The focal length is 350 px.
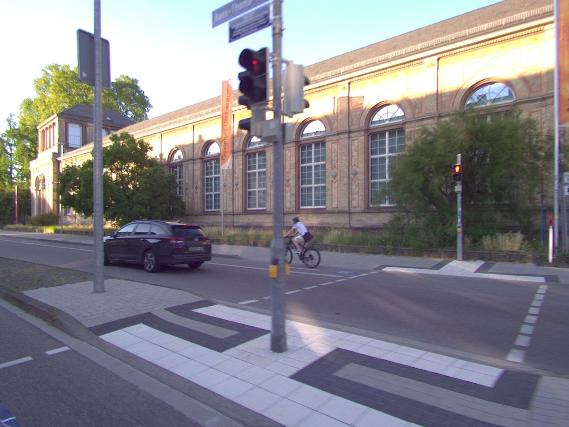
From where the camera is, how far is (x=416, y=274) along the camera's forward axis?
1045cm

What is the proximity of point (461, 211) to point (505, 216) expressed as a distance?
13.2 feet

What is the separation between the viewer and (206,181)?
30.1 metres

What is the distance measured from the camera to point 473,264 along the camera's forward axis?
11.5 meters

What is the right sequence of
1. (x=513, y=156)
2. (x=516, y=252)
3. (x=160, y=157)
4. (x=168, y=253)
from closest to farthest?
(x=168, y=253) < (x=516, y=252) < (x=513, y=156) < (x=160, y=157)

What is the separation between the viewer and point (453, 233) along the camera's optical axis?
1403 cm

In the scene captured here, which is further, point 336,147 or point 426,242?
point 336,147

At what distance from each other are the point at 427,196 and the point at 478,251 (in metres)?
3.09

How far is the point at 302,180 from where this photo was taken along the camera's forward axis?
24.4 metres

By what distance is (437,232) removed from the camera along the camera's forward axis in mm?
13759

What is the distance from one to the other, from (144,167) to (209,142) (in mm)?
6072

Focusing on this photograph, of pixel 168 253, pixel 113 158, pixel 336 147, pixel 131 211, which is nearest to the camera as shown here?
pixel 168 253

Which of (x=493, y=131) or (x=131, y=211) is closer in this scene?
(x=493, y=131)

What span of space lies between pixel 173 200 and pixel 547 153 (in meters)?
24.4

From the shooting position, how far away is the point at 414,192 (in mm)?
14256

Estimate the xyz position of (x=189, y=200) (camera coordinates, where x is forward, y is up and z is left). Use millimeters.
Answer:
(30498, 1121, 8306)

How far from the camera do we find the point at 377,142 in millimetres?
20828

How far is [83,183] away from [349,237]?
64.9 feet

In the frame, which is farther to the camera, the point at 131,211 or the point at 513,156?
the point at 131,211

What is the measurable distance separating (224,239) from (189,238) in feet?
3.44

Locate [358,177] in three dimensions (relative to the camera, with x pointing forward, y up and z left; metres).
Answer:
(21.15, 2.04, -4.32)

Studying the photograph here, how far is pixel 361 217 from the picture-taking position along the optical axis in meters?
21.0

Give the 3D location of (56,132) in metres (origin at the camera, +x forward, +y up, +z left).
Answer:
(49.72, 11.43, 33.35)
